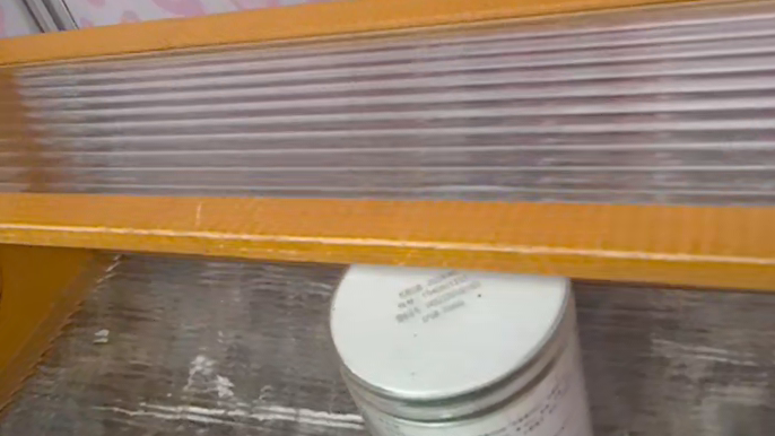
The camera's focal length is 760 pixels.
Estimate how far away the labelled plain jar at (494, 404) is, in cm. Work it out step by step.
Real span ≈ 7.7 cm
Edges: (366, 423), (585, 391)
Apparent span = √((585 − 366)² + (423 − 391)²) = 221 px
Depth = focal length × real span ÷ apparent span = 760 × 7.7 ÷ 221 = 26.5 cm
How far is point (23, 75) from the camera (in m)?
0.414
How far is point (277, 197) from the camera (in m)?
0.265
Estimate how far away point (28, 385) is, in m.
0.472
